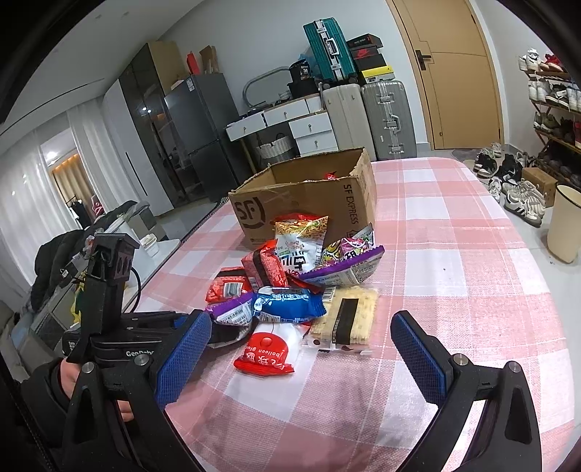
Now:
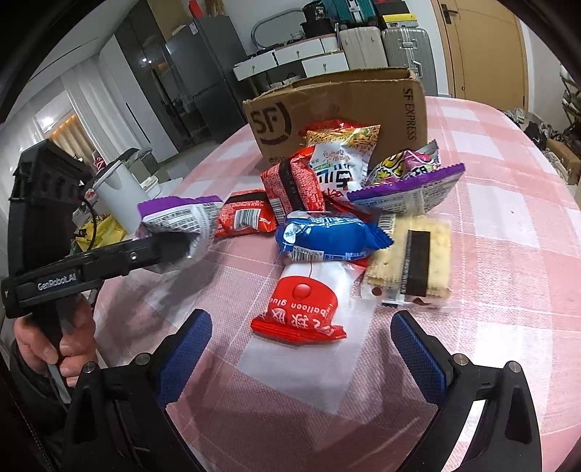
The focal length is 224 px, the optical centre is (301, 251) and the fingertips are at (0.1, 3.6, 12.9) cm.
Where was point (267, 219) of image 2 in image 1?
[247, 290]
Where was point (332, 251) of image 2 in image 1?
[286, 316]
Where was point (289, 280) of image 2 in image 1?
[258, 335]
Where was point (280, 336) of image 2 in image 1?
[252, 371]
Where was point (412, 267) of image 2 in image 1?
[340, 325]
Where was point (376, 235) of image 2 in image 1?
[315, 307]
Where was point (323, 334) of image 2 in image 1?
[277, 369]
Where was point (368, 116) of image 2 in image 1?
[320, 208]
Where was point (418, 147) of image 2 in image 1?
[361, 228]
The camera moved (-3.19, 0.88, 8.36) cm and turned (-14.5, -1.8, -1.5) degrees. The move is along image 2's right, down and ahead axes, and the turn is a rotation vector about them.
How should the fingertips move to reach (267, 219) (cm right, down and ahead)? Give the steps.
Same point in image 1: (247, 290)
Lens distortion: too large to triangulate
Estimated depth: about 23.1 cm
Right of the camera = (x - centre x) * depth / focal length = (267 - 301) * 23.1 / 224 = -3.5 cm
Down from the camera = (y - centre y) * depth / focal length = (219 - 251) * 23.1 / 224 = -3.3 cm
From the fingertips = (right, down, depth) - fingertips = (-3.5, -3.3, 23.1) - (0.1, 3.6, 12.9) = (-3.6, -6.9, 10.2) cm
Is that point where the fingertips would close? no
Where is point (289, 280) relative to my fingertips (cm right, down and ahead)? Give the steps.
Same point in image 1: (258, 335)
Lens distortion: too large to triangulate
Estimated depth: about 15.7 cm
Right of the camera = (x - centre x) * depth / focal length = (289 - 301) * 15.7 / 224 = -0.8 cm
Down from the camera = (y - centre y) * depth / focal length = (280 - 251) * 15.7 / 224 = 2.0 cm
From the fingertips = (right, down, depth) - fingertips = (-0.8, 2.0, 15.7) - (0.1, 3.6, 12.9) = (-0.9, -1.6, 2.8) cm
Is that point where the fingertips would close? no
